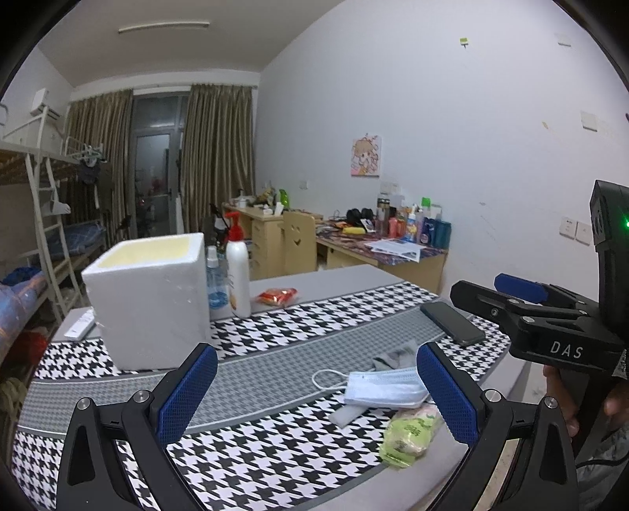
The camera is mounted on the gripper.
Work out whether the black phone near (452,322) or the grey sock near (395,356) is the more distant one. -> The black phone.
Work out whether the light blue face mask near (383,387) or the white pump bottle near (239,271) is the more distant one. -> The white pump bottle.
Work out whether the green tissue pack near (409,434) or the red snack packet near (277,296) is the more distant one. -> The red snack packet.
Work out whether the spot at (434,131) or the small blue spray bottle near (216,281) is the more distant one. -> The spot at (434,131).
